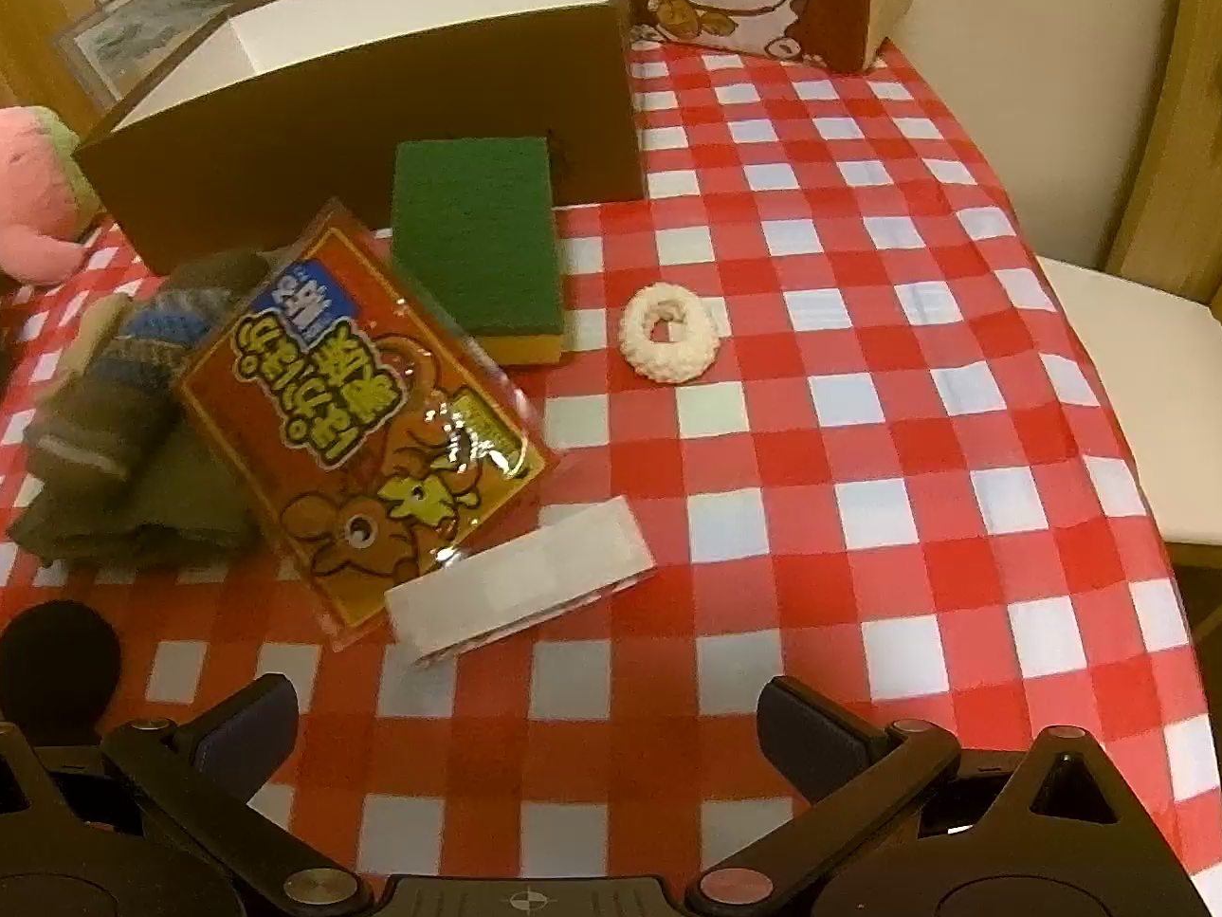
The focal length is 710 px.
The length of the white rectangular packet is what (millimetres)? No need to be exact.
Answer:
89 millimetres
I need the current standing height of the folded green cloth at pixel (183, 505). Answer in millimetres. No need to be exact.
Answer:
31 millimetres
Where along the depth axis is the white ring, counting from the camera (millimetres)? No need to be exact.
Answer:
278 millimetres
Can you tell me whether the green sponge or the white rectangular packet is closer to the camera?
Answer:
the white rectangular packet
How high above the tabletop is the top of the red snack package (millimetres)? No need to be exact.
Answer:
69 millimetres
